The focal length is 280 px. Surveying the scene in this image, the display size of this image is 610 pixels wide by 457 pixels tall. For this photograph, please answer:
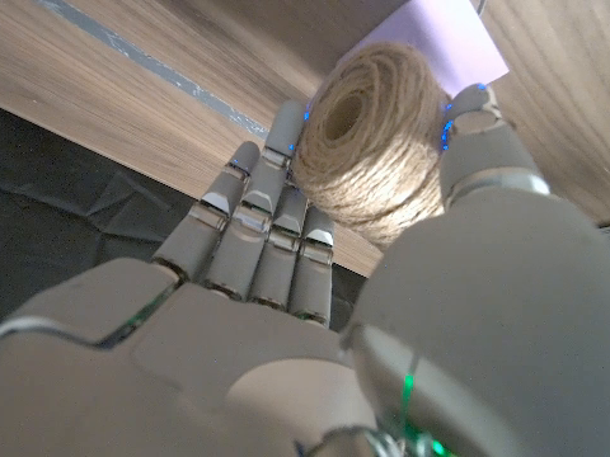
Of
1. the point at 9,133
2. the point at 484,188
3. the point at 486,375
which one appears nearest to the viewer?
the point at 486,375

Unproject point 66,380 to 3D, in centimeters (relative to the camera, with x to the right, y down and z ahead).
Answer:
(-4.1, 2.4, 4.5)

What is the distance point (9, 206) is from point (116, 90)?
0.829 ft

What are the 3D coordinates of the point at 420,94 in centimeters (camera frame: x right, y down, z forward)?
(3.8, -4.1, 9.9)

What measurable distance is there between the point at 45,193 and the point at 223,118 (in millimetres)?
317

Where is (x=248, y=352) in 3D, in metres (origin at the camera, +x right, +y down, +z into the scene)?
(-0.013, 0.027, 0.065)

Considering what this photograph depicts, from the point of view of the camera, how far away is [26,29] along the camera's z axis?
234 mm

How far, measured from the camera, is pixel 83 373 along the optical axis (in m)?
0.047

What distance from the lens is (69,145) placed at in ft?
1.348

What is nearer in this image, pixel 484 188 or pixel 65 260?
pixel 484 188

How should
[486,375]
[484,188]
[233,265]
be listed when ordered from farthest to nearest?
[233,265]
[484,188]
[486,375]

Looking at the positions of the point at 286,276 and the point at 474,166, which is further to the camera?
the point at 286,276

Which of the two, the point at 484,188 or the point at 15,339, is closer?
the point at 15,339

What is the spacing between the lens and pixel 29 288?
360 millimetres

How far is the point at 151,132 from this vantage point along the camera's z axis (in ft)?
1.109

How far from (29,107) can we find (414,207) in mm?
480

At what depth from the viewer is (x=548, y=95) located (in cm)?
20.3

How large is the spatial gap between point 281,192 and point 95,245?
41.9cm

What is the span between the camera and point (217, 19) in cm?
19.6

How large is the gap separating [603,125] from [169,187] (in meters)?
0.514

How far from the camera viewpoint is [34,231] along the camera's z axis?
0.373 meters

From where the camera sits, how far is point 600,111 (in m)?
0.205

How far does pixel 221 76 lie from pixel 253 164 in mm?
145
